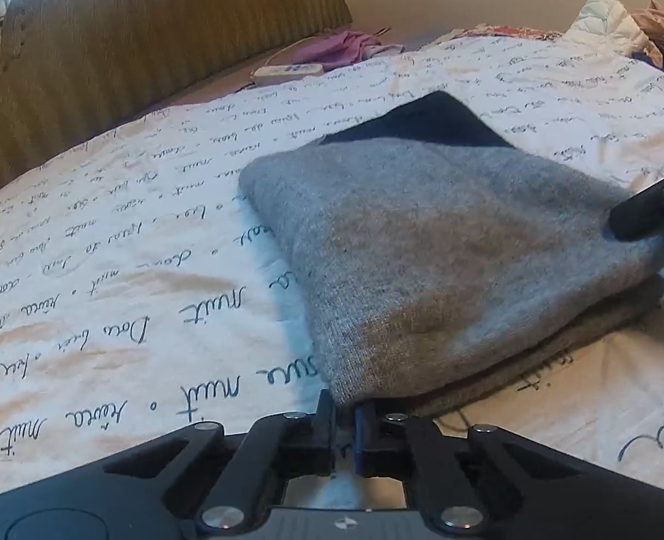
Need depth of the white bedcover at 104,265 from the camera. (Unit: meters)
0.298 metres

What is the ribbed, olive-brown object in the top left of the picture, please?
A padded headboard or backrest

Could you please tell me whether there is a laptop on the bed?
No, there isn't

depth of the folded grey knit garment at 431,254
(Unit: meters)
0.183 metres

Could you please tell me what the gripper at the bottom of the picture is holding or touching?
A folded grey knit item

